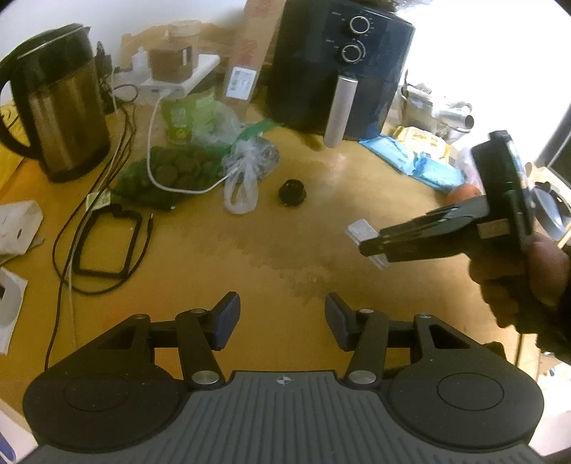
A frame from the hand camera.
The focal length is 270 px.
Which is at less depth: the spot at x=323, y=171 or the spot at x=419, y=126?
the spot at x=323, y=171
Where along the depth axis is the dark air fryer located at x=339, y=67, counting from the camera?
37.8 centimeters
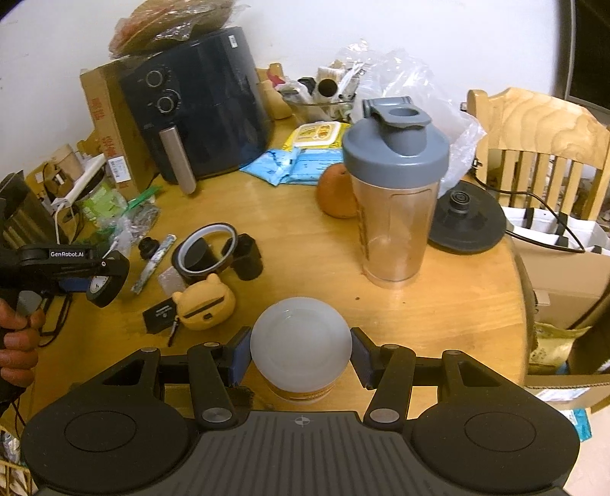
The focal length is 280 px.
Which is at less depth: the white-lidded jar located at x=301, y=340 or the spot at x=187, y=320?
the white-lidded jar located at x=301, y=340
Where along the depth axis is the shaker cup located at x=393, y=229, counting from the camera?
24.6 centimeters
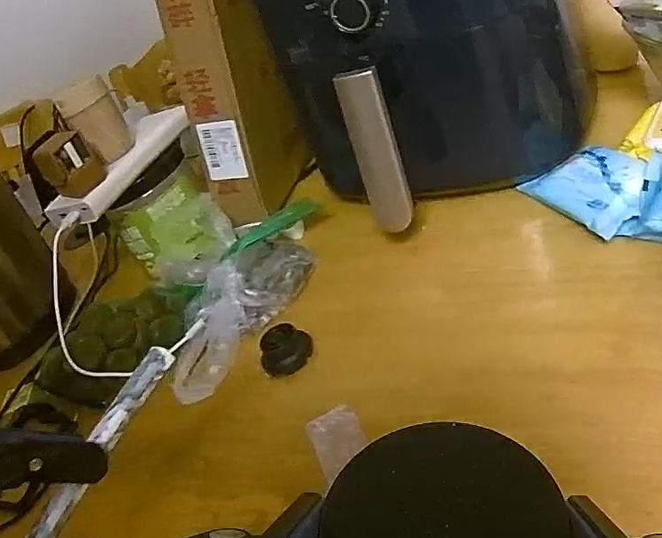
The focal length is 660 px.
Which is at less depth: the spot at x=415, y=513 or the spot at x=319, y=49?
the spot at x=415, y=513
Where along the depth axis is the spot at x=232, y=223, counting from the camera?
61.2 centimeters
